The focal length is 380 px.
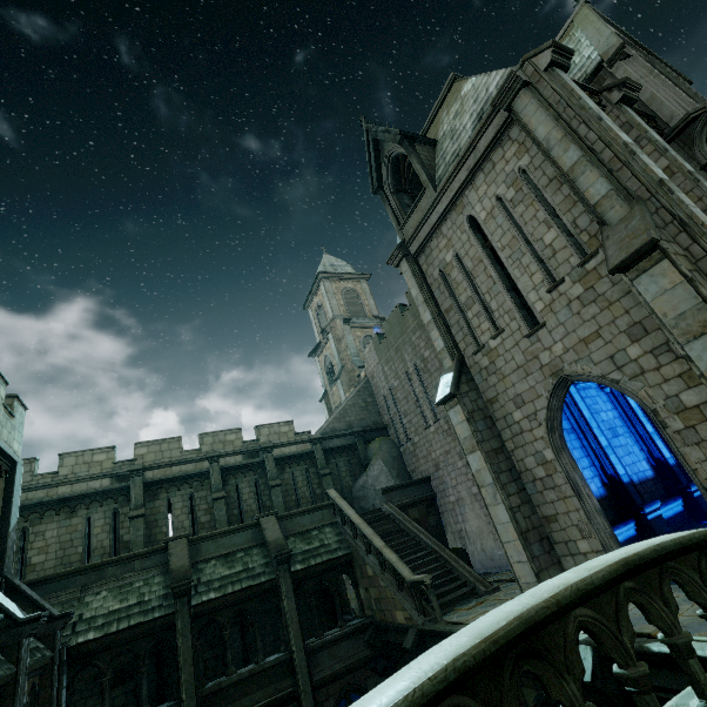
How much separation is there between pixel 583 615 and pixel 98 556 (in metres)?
19.5

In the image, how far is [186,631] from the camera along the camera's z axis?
1231 cm

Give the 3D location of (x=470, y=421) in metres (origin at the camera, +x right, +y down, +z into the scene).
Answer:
(3.67, 2.13, 11.82)

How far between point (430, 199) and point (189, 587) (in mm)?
16130

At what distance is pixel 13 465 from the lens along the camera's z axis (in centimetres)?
1252

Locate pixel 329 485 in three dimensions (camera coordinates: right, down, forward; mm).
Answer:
(-1343, 7350, 20898)

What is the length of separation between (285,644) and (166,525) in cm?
789

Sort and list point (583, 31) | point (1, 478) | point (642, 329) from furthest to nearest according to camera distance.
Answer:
point (583, 31)
point (1, 478)
point (642, 329)

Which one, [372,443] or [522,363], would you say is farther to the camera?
[372,443]

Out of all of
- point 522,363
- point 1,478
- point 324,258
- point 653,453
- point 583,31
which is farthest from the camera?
point 324,258

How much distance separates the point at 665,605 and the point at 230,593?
14068 millimetres

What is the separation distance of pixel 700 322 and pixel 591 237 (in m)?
3.46

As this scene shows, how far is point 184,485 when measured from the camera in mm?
18791

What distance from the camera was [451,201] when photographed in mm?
13219

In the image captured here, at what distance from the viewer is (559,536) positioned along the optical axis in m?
10.4

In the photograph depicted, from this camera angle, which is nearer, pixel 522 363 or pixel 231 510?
pixel 522 363

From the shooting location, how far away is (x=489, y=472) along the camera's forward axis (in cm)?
1121

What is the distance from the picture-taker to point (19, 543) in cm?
1550

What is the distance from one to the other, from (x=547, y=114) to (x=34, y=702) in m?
20.6

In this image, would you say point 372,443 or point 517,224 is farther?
point 372,443

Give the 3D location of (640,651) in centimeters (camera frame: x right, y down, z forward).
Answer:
(468, 486, 613)

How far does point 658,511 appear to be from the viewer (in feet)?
39.6

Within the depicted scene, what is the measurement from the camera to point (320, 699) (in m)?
12.8
